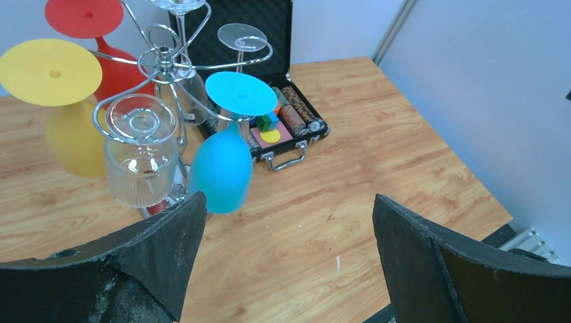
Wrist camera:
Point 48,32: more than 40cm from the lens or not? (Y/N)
Y

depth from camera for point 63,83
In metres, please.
0.263m

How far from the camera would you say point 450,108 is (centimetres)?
89.3cm

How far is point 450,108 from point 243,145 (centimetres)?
78.6cm

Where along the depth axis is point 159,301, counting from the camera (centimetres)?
9.6cm

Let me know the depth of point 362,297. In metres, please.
0.559m

